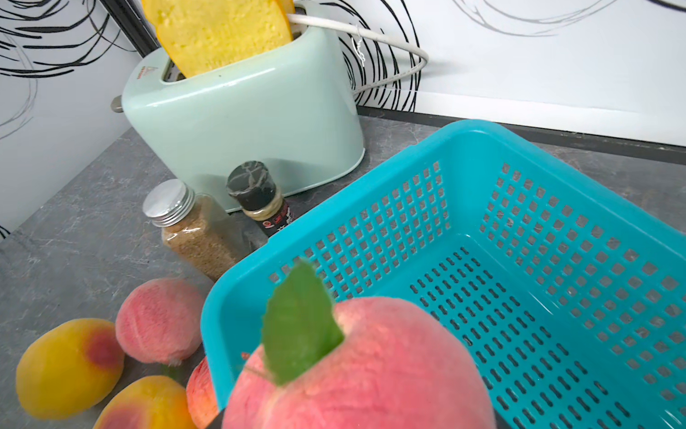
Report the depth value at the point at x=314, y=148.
About 34.3 centimetres.
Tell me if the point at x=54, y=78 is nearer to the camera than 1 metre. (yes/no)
Yes.
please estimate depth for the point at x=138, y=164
About 54.8 centimetres.
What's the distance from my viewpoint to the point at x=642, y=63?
About 30.5 centimetres.
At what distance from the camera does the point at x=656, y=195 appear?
About 28.0 centimetres.
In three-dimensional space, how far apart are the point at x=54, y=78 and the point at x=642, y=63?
About 88.0 centimetres.
